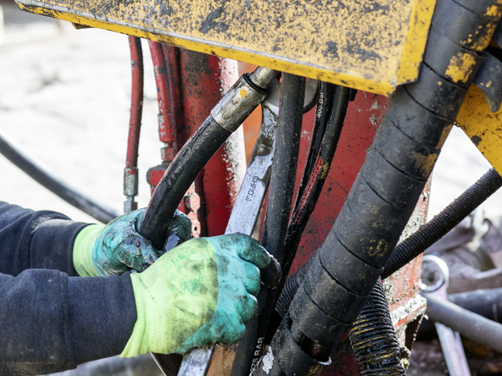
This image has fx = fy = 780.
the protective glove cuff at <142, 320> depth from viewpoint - 91.0 centimeters
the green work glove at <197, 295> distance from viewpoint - 91.3 centimeters
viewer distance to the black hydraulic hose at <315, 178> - 95.5 centimeters
